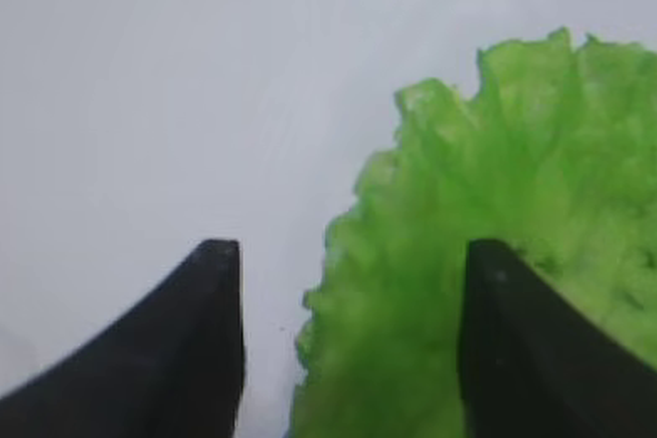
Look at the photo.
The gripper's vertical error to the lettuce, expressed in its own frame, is 6 mm up.
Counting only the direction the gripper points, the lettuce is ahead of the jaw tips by 30 mm.
